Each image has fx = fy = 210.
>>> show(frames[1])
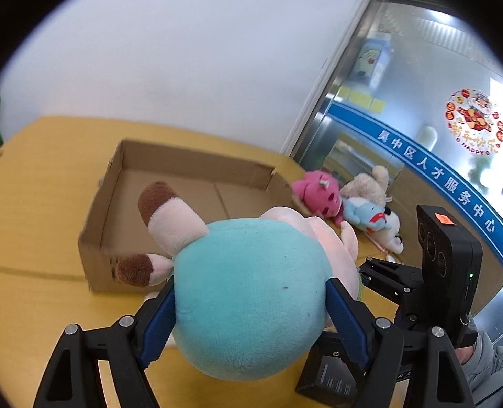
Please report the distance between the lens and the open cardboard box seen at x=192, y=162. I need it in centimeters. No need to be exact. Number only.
49

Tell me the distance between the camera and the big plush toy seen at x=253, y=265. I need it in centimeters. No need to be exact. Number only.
10

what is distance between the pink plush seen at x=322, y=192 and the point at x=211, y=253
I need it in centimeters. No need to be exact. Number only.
58

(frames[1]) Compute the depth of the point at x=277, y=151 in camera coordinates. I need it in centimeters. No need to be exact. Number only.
118

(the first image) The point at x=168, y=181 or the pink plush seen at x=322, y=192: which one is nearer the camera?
point at x=168, y=181

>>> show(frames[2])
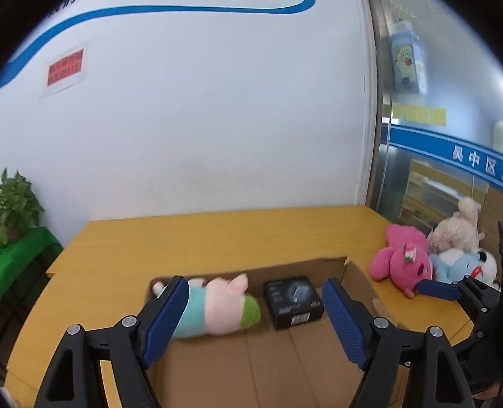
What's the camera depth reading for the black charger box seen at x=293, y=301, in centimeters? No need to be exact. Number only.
35

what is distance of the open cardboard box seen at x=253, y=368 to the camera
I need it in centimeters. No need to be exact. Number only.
26

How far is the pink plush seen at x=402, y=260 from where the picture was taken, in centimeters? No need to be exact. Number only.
40

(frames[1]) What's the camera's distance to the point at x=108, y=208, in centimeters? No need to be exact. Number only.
30

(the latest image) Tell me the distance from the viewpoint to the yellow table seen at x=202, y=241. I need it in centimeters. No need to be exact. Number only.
64

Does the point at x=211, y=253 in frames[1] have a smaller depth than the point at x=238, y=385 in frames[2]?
yes

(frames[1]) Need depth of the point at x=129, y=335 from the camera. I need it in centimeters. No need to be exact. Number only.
6

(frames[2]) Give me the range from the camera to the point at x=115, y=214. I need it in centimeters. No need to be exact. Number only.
77

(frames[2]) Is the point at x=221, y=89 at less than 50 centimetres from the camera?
no

